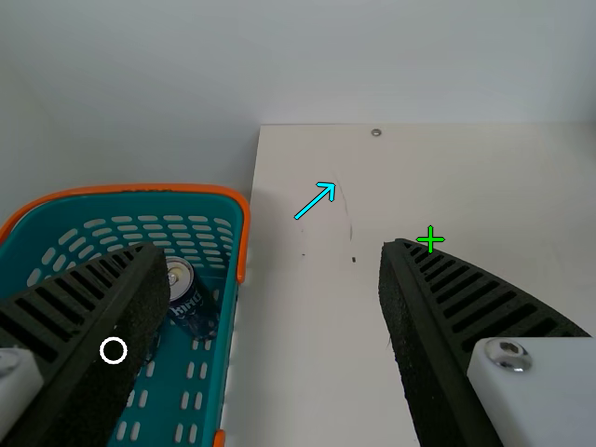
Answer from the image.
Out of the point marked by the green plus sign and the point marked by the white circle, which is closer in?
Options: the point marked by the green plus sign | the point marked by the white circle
the point marked by the white circle

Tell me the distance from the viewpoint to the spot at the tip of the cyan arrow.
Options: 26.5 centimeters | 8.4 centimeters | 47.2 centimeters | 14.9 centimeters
47.2 centimeters

